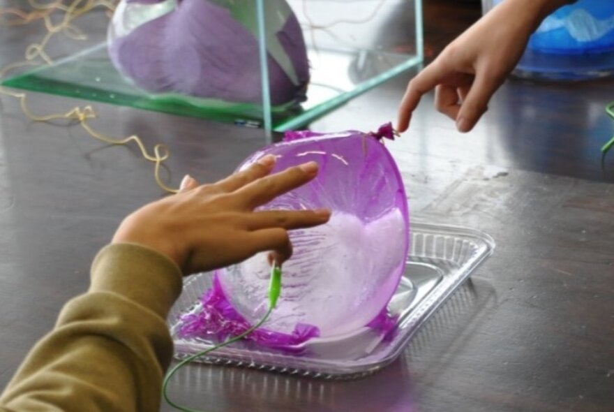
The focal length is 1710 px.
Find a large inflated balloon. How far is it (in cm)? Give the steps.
Position in the image: (326, 252)
Edge pixels: (259, 340), (391, 128)
Span in pixels = √((391 − 259)² + (340 − 128)²) = 250 px
Actual span ≈ 20.0 cm
Distance from the camera = focal length × actual span / span in pixels = 1710 × 20.0 / 250 = 136.8 cm
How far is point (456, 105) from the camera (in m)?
1.504
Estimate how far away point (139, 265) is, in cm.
114.9
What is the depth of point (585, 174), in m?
1.731
